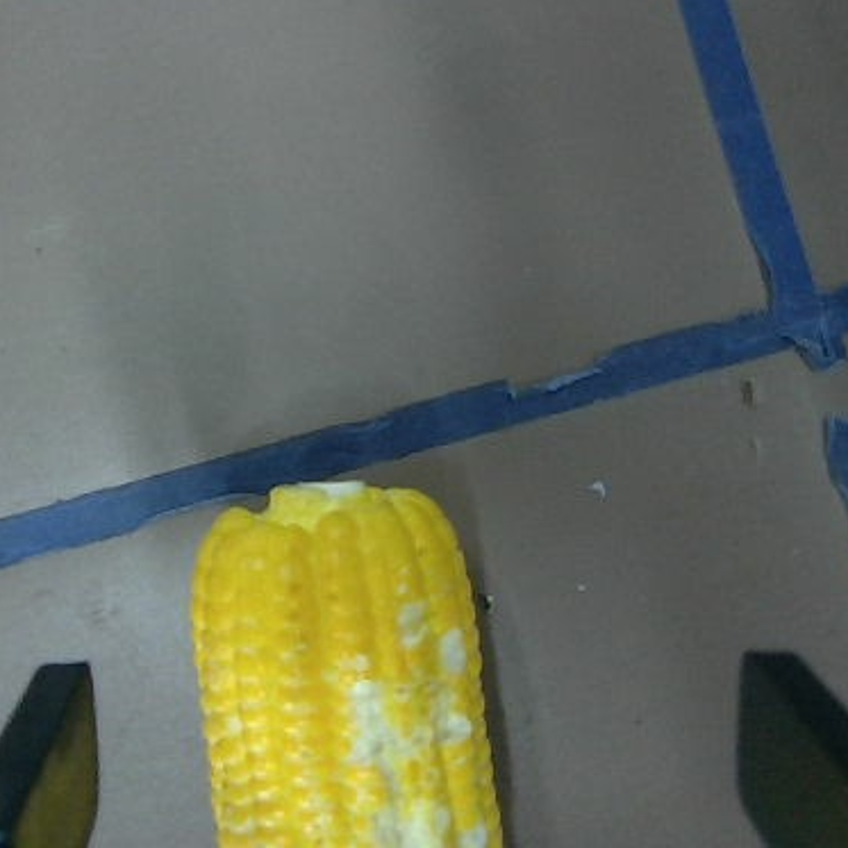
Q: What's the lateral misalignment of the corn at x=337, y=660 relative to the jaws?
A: 1.1 cm left.
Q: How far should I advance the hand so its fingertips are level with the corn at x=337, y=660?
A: 1.1 cm.
